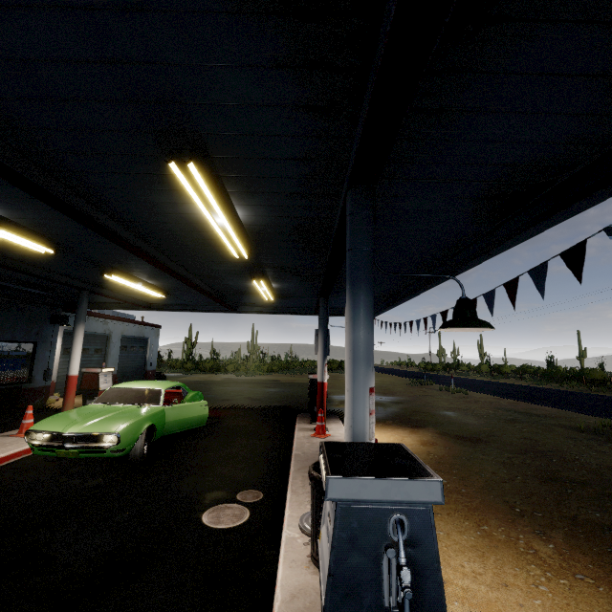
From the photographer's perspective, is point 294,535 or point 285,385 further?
point 285,385

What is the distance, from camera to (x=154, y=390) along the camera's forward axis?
7.87 metres

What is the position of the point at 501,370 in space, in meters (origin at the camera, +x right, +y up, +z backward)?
(29.10, -9.60, -45.53)

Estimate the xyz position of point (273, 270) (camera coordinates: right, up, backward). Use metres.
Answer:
(-0.78, 0.84, -7.20)

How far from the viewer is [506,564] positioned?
3570 mm

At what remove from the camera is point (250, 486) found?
5.51 metres

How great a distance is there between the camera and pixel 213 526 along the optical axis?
4.22 meters

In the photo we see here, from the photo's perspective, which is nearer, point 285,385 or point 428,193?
point 428,193

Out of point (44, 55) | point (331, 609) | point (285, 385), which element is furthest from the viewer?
point (285, 385)

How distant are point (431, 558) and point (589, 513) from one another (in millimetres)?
4955

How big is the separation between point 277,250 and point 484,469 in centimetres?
618

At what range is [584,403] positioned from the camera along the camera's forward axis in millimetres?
15594

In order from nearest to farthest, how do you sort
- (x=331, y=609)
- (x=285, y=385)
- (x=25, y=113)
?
(x=331, y=609) < (x=25, y=113) < (x=285, y=385)

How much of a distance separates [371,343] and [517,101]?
7.26 ft

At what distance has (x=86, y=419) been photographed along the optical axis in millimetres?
6148

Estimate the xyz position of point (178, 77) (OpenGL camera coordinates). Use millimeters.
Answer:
(-909, 1623, -2178)

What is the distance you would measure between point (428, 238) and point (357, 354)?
10.0 ft

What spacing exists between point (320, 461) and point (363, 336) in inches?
45.9

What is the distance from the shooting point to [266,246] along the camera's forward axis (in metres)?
5.59

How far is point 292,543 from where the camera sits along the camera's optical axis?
356 centimetres

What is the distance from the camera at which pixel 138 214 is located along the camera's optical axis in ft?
14.5

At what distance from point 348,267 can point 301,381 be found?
90.4ft

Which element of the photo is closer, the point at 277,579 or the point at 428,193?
the point at 277,579
